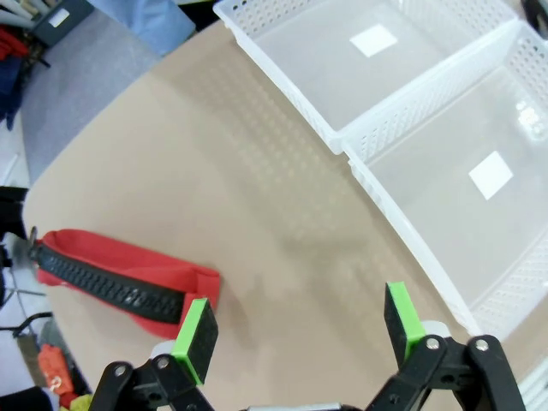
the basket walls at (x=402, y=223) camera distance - 22 cm.
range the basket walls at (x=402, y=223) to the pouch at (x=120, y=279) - 23 cm.
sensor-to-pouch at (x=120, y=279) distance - 22 cm.
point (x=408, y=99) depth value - 24 cm.
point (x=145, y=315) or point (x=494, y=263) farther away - Point (x=494, y=263).
